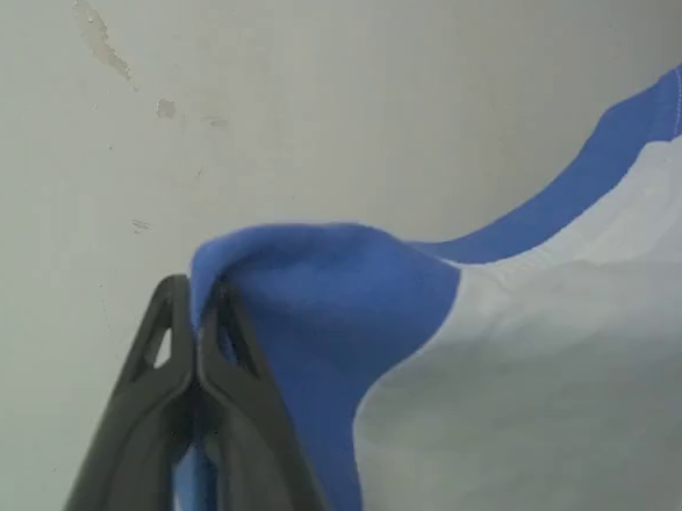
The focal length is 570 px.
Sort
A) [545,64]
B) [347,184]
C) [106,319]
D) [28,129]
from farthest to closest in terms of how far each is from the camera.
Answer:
[545,64], [347,184], [106,319], [28,129]

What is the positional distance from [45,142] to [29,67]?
5.9 centimetres

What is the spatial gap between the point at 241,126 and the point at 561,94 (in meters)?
0.34

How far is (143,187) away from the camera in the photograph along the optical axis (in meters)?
0.44

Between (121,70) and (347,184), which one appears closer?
(121,70)

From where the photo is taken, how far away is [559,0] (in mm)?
620

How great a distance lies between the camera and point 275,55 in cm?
47.4

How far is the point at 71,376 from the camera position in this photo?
435 mm

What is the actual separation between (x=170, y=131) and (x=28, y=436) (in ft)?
0.89

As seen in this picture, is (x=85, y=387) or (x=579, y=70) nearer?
(x=85, y=387)

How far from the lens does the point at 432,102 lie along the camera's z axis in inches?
21.57

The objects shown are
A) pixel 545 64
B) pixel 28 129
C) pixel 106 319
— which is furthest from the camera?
pixel 545 64

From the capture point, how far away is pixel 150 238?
0.45 metres

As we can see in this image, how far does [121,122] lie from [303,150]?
159 mm

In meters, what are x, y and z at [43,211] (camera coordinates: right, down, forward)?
(-0.229, -0.032, 0.407)

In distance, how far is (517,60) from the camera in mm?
586

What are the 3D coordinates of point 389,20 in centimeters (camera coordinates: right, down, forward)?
(4.3, -21.1, 51.9)

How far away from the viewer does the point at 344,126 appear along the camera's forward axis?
0.51 metres

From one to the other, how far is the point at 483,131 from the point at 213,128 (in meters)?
0.27

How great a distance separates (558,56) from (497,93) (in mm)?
85

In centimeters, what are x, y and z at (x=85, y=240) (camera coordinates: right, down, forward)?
(-20.1, -1.0, 42.5)

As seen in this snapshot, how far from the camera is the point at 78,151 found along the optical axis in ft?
1.35
